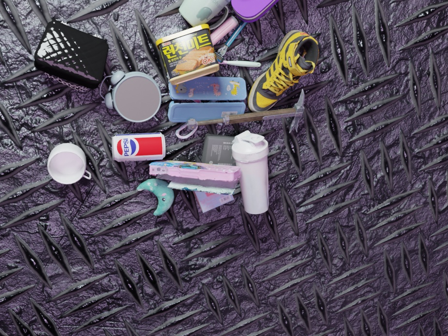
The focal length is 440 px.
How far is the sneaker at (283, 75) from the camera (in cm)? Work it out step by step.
Edge pixels: (308, 34), (257, 111)
Actual size across the line of sight ≈ 23.8 cm
Size in the image = √((308 - 257)² + (111 - 34)²) = 92 px
Distance from the camera = focal length × actual size / size in the image = 440 × 23.8 / 92 = 113.8 cm
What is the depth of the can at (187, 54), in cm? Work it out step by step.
Edge pixels: (161, 61), (213, 44)
Actual size across the line of sight ≈ 13.0 cm
Size in the image = √((213 - 161)² + (61 - 44)²) = 55 px
Distance from the camera = focal length × actual size / size in the image = 440 × 13.0 / 55 = 104.0 cm
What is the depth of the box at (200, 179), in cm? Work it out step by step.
Edge pixels: (149, 172), (239, 181)
Actual size across the line of sight ≈ 23.2 cm
Size in the image = √((239 - 149)² + (181 - 172)²) = 90 px
Distance from the camera = focal length × actual size / size in the image = 440 × 23.2 / 90 = 113.4 cm
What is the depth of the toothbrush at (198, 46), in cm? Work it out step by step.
Edge pixels: (159, 50), (238, 24)
Actual size across the line of sight ≈ 20.8 cm
Size in the image = √((238 - 159)² + (50 - 24)²) = 83 px
Distance from the camera = focal length × actual size / size in the image = 440 × 20.8 / 83 = 110.3 cm
